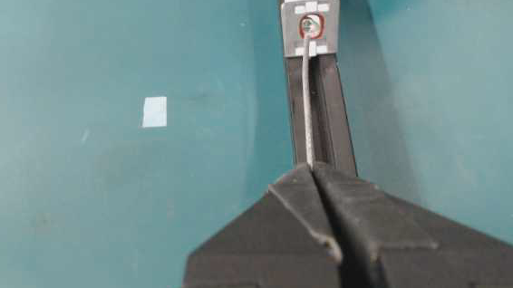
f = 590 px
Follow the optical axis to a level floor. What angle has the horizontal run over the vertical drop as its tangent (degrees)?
38
